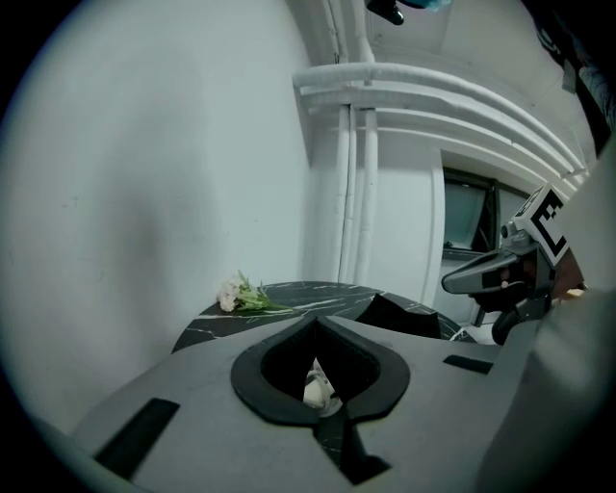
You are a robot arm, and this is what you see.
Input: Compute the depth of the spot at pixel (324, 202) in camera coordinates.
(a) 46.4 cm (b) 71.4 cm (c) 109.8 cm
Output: c
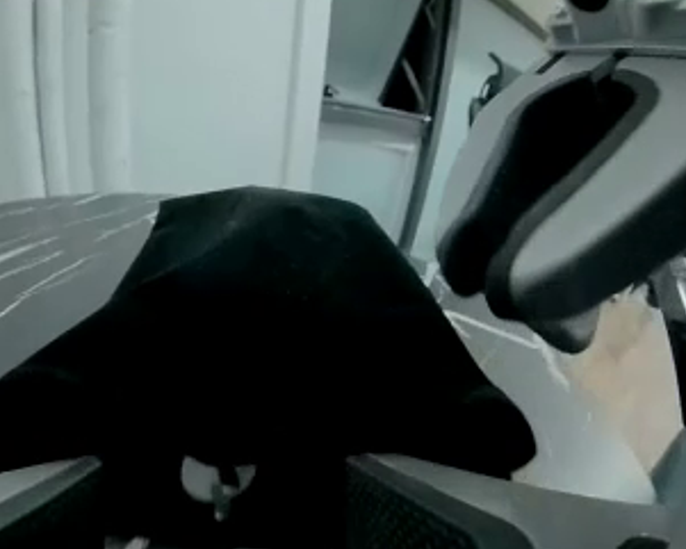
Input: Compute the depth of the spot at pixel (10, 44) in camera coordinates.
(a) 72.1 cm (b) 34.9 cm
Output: b
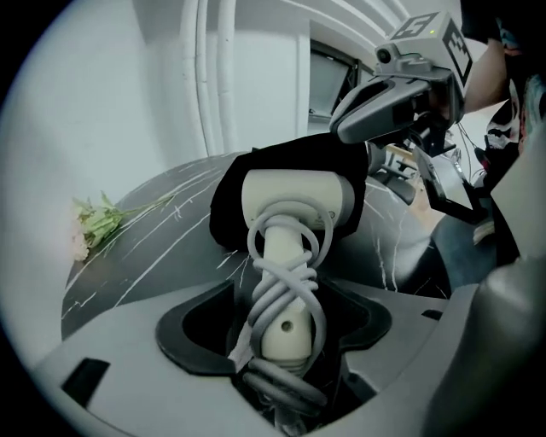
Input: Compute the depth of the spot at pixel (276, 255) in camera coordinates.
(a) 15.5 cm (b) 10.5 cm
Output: b
